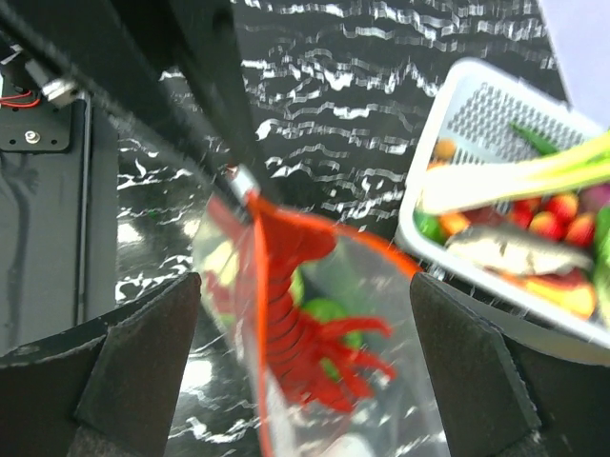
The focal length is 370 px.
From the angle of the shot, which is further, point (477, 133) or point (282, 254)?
point (477, 133)

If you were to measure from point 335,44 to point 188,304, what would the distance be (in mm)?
521

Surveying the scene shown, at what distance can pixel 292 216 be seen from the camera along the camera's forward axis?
0.173 m

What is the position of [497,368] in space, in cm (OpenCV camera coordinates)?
(4.2, 3.1, 8.3)

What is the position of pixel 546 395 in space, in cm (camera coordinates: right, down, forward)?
(4.3, 2.9, 6.6)

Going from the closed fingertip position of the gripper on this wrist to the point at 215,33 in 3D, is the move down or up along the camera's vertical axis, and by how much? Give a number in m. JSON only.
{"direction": "up", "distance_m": 0.082}

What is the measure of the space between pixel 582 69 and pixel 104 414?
791 mm

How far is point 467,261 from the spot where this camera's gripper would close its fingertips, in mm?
299

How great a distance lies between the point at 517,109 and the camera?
48.0 centimetres

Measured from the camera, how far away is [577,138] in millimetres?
479

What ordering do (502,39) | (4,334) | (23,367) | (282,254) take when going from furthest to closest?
(502,39), (4,334), (282,254), (23,367)

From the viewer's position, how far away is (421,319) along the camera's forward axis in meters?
0.138

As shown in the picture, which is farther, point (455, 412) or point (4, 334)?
point (4, 334)

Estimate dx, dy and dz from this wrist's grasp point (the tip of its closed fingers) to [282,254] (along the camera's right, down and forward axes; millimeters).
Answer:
(-11, -9, 32)

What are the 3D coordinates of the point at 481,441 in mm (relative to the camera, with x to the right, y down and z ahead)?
(43, 52, 91)

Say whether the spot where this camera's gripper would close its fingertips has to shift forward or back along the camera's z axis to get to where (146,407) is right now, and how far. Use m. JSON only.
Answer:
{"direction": "back", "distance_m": 0.049}

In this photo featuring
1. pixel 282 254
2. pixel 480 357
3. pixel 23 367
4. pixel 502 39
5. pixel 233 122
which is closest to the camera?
pixel 23 367

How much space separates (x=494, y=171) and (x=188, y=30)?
0.412 m

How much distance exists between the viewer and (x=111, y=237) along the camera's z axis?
41.2cm

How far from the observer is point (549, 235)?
0.462 metres

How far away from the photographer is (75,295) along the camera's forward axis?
0.388 m

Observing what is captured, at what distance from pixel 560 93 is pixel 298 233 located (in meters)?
0.670

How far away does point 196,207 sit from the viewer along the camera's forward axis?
1.445 feet

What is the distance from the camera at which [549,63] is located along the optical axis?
2.108ft

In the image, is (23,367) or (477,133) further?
(477,133)

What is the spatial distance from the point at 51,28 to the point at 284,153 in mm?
397

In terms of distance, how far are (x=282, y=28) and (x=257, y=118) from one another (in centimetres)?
15.6
